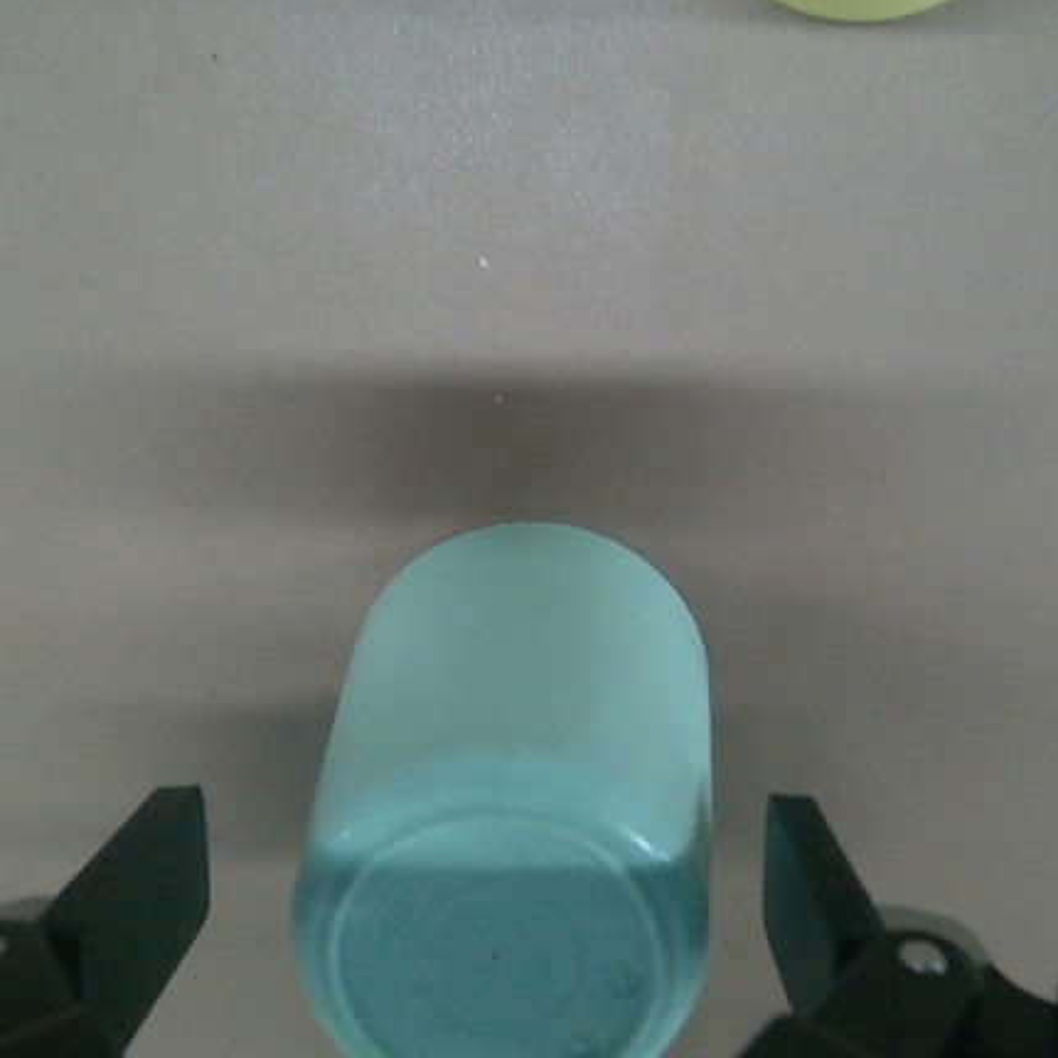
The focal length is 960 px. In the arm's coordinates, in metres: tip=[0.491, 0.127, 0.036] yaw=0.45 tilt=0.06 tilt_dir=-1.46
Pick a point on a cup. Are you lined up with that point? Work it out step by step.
Cup: pixel (508, 800)
Going straight down, the gripper lands at: (494, 817)
Error right in the image ≈ 0.006 m
Error up in the image ≈ 0.028 m
Image right, in the arm's axes = (cos(yaw), sin(yaw)) = (cos(0.45), sin(0.45)) = (0.900, 0.435)
Image up, in the arm's axes = (-sin(yaw), cos(yaw)) = (-0.435, 0.900)
Move = error right * image right + error up * image up = 0.006 * (0.900, 0.435) + 0.028 * (-0.435, 0.900) = (-0.007, 0.028) m
Target = tip + move = (0.491, 0.127) + (-0.007, 0.028) = (0.484, 0.155) m
Length of the move = sqrt((-0.007)^2 + 0.028^2) = 0.029 m
Lined up (within 0.02 m)? 0.029 >= 0.02, so no
